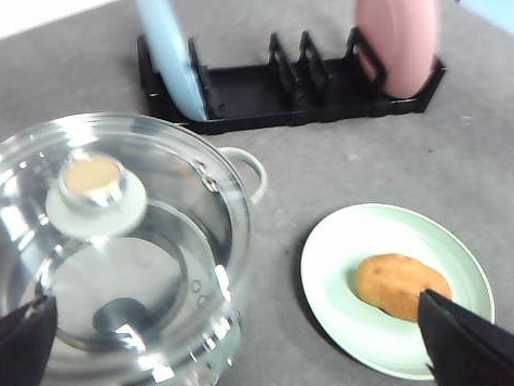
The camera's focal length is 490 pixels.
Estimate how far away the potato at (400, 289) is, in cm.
49.0
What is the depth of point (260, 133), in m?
0.674
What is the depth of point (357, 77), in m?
0.747
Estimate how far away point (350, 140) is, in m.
0.684
